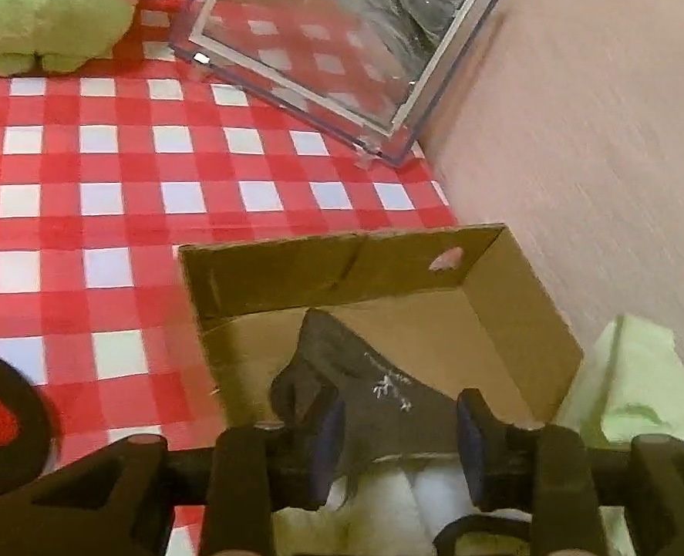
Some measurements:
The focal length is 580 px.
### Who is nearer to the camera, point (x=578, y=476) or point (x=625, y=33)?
Point (x=578, y=476).

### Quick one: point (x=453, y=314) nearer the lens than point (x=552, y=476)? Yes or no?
No.

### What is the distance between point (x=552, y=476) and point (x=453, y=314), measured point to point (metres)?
0.312 m.

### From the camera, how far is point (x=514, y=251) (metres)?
0.359 m.

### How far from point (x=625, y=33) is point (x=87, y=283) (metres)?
0.363 m.

